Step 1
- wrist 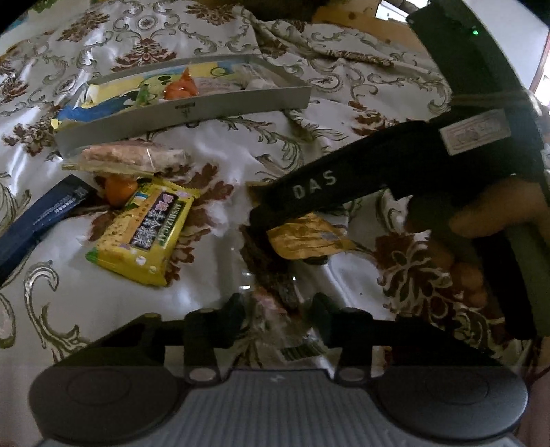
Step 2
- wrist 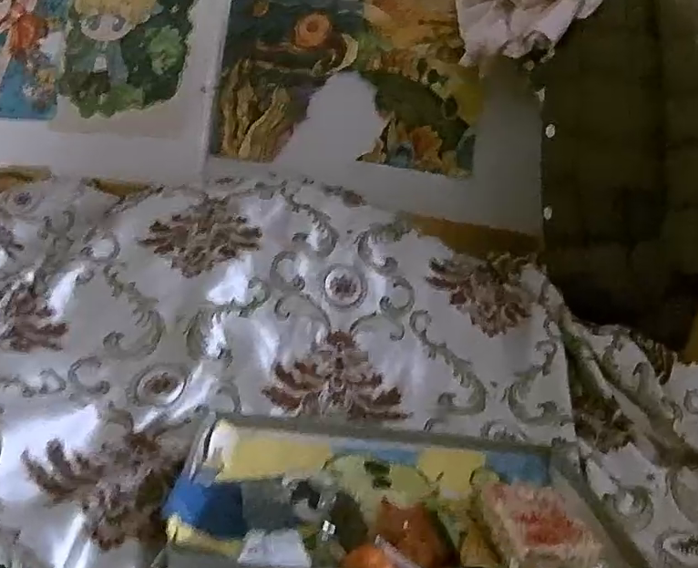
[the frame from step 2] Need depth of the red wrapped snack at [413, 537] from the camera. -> Around 46.6 centimetres.
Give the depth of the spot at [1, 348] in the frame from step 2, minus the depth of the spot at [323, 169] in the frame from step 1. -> 50.5 centimetres.
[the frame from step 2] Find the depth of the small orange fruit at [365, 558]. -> Around 42.3 centimetres.
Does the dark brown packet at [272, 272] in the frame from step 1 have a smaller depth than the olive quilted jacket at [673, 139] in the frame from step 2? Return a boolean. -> True
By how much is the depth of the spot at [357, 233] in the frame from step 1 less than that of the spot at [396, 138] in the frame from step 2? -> 115.5 centimetres.
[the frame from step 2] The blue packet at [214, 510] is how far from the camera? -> Around 50.0 centimetres.
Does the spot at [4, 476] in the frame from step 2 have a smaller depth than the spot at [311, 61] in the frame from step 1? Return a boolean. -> True
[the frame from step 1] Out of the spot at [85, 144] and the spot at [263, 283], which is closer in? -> The spot at [263, 283].
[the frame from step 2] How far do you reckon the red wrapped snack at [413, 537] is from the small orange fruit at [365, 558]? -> Around 5.7 centimetres.
